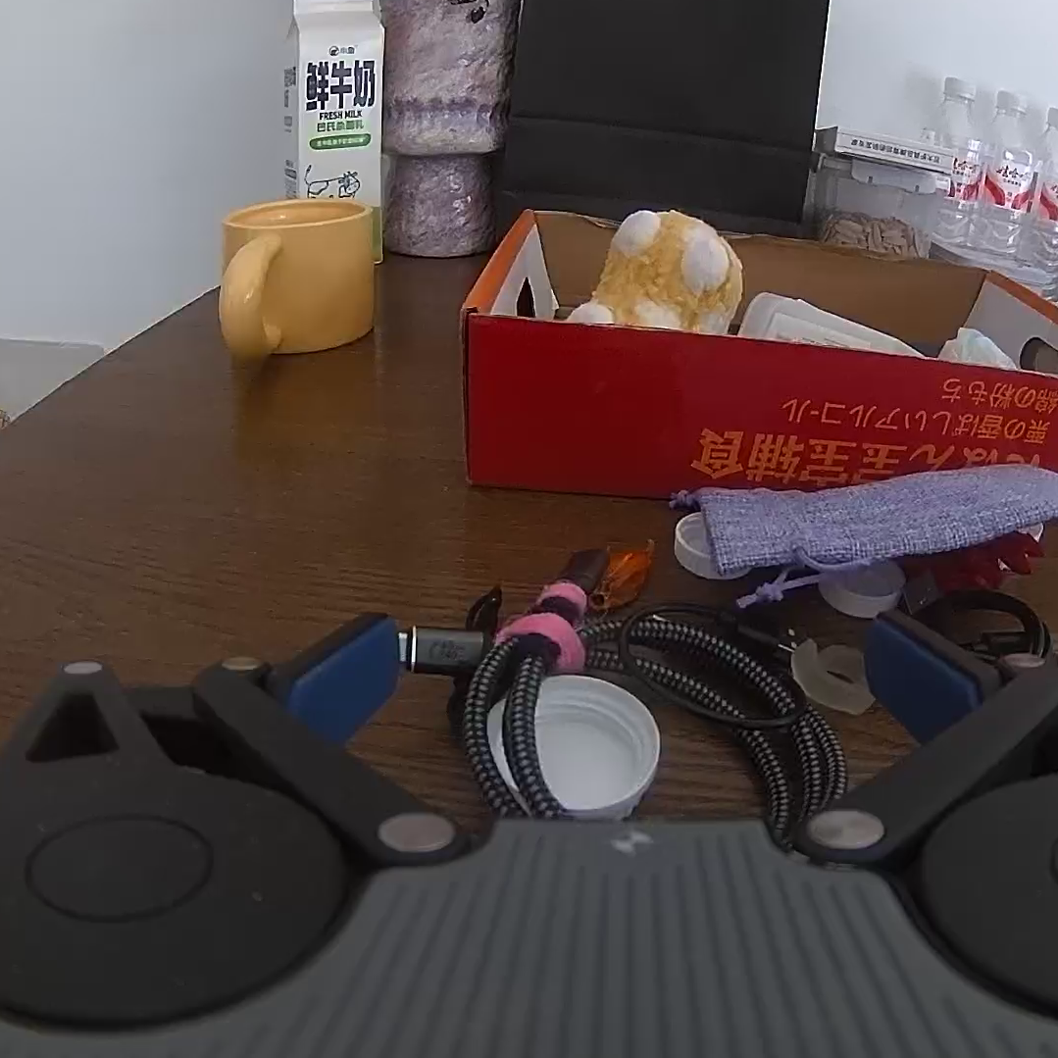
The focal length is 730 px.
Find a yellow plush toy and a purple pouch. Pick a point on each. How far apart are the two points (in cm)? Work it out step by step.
Yellow plush toy: pixel (668, 270), depth ≈ 29.6 cm
Purple pouch: pixel (913, 515), depth ≈ 21.0 cm
Difference in the image plane ≈ 11.6 cm
Depth difference = 29.6 - 21.0 = 8.6 cm
Distance = √(difference in the image plane² + depth difference²) = √(11.6² + 8.6²) = 14.4 cm
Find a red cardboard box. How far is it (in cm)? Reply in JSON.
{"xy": [736, 412], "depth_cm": 27.0}
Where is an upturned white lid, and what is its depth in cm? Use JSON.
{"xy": [584, 750], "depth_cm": 15.9}
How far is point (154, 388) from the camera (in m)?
0.336
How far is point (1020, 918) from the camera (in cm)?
4.3
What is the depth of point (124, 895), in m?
0.041
